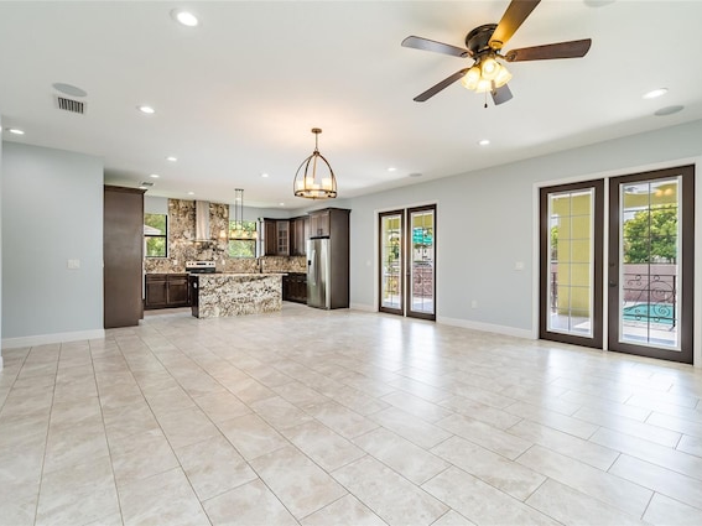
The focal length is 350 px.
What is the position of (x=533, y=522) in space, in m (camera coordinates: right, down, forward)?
(0.86, 1.22, 1.61)

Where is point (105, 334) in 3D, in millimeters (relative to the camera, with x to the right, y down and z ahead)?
(-3953, 1162, 5780)

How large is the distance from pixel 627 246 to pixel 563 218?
917 millimetres

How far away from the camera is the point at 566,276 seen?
514 cm

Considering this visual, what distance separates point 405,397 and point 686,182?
13.8 ft

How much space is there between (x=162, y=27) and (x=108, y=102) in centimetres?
166

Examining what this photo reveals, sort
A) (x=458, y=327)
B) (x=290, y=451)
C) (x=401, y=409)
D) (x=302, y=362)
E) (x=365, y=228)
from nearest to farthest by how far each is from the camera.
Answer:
(x=290, y=451)
(x=401, y=409)
(x=302, y=362)
(x=458, y=327)
(x=365, y=228)

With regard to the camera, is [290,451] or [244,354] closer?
[290,451]

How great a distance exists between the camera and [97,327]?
5516mm

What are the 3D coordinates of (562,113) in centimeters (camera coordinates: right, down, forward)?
(232, -164, 373)

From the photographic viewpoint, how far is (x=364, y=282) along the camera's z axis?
870 centimetres

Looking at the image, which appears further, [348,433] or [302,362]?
[302,362]

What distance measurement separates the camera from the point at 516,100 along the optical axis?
11.4 feet

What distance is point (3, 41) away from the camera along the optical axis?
2.68m

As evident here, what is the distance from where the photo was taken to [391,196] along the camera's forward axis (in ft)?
26.1

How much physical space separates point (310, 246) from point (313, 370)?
5802mm

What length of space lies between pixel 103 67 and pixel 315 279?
21.9ft

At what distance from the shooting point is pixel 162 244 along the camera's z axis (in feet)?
31.0

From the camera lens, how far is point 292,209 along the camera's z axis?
1139 centimetres

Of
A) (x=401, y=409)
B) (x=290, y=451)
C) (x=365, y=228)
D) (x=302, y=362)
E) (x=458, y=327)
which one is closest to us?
(x=290, y=451)

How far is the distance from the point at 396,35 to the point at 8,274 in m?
5.78

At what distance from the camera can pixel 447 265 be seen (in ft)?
22.1

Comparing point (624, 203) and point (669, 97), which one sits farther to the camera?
point (624, 203)
